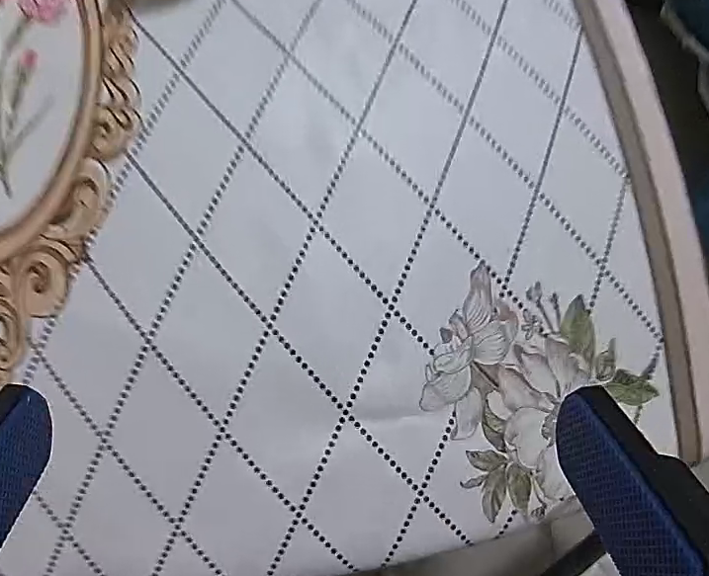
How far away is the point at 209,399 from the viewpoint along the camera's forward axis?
1.088ft

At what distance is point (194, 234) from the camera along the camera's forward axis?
34.2cm

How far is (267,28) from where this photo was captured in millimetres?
362

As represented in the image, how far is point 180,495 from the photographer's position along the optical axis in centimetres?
32.3

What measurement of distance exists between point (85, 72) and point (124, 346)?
17.6 cm

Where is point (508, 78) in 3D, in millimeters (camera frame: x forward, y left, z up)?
(375, -103, 134)

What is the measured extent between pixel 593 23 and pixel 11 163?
1.345 ft

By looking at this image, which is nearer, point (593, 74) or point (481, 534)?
point (481, 534)

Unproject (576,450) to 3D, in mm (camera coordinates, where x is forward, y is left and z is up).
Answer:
(111, -43, -32)

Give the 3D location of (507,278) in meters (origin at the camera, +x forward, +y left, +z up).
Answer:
(0.359, -0.092, 0.005)

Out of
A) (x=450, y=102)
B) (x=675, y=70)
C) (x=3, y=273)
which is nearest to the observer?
(x=3, y=273)

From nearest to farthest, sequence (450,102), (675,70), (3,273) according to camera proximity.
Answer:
(3,273), (450,102), (675,70)

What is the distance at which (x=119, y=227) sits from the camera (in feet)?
1.108

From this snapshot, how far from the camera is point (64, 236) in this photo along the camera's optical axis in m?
0.333

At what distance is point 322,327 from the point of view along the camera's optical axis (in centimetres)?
34.3

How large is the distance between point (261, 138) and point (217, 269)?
0.082 meters

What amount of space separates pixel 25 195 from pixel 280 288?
169mm

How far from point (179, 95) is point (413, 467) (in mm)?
262

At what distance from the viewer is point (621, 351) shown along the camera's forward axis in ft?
1.182

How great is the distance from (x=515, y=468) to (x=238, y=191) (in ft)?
0.759

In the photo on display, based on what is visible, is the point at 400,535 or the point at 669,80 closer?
the point at 400,535

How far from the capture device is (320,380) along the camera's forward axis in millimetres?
340
